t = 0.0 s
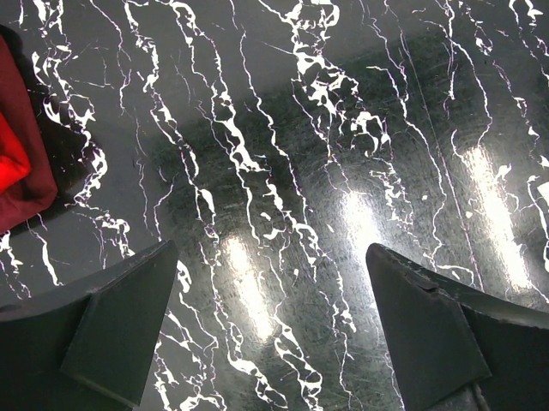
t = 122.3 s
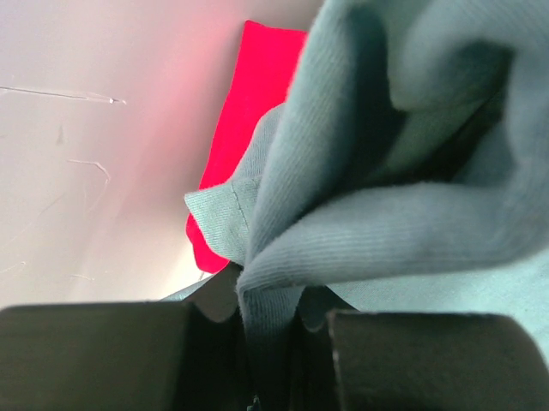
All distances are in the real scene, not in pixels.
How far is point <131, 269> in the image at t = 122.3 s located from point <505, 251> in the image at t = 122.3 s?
9.9 inches

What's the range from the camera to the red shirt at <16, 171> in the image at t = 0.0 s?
12.3 inches

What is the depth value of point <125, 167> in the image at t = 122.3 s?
7.8 inches

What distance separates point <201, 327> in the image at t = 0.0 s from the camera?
14.6 inches

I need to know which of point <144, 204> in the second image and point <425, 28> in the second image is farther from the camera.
point <144, 204> in the second image

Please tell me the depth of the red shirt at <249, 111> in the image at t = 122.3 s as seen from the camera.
8.4 inches

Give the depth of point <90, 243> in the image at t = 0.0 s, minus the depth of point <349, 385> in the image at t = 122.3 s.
13.3 inches

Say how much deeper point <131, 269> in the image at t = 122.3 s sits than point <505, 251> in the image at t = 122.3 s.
7.7 inches

